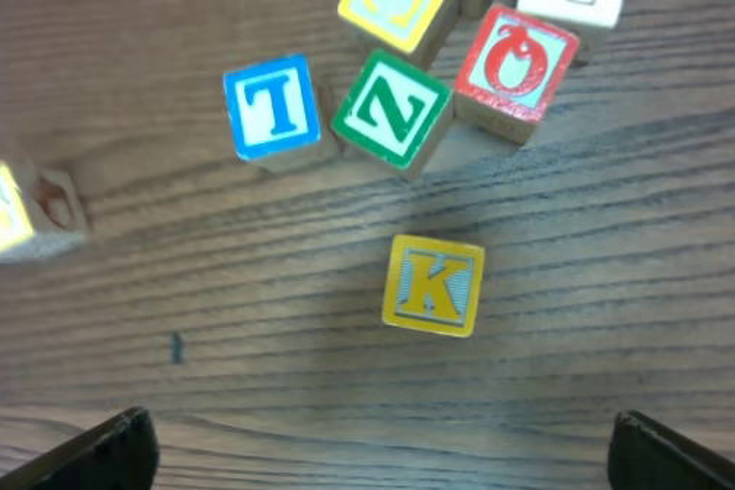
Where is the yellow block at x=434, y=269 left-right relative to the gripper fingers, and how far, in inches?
Right by 0.7 inches

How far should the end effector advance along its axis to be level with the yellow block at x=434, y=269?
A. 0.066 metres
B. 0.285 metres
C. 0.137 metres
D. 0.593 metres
A.

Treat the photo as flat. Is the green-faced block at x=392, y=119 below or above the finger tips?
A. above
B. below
A.

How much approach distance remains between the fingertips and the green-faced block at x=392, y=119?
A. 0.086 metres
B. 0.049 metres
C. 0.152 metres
A.

